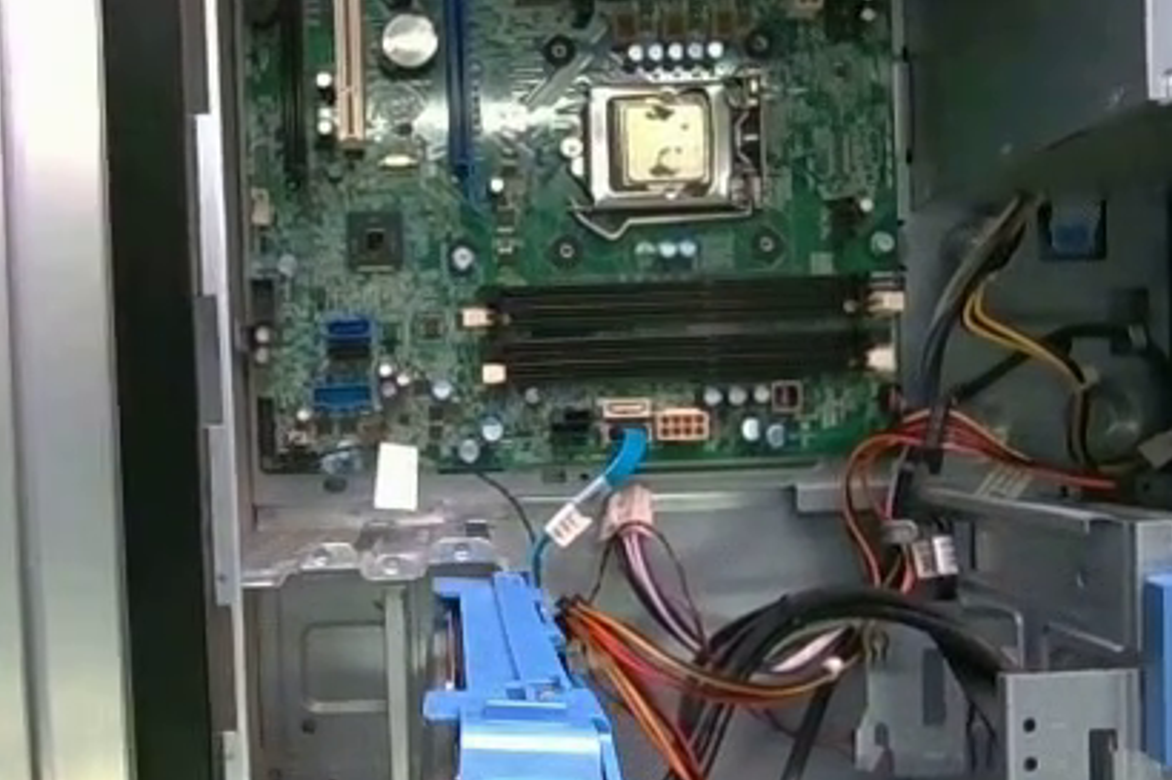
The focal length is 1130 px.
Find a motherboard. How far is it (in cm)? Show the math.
Location: (570, 158)
Edges: (241, 151), (892, 133)
Size in the image = sqrt((892 - 241)**2 + (151 - 133)**2) = 651 px
Actual size ~ 24.8 cm
Distance = focal length * actual size / size in the image = 1130 * 24.8 / 651 = 43.0 cm
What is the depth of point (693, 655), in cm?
43.4
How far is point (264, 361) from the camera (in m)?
0.424
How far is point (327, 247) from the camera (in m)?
0.432
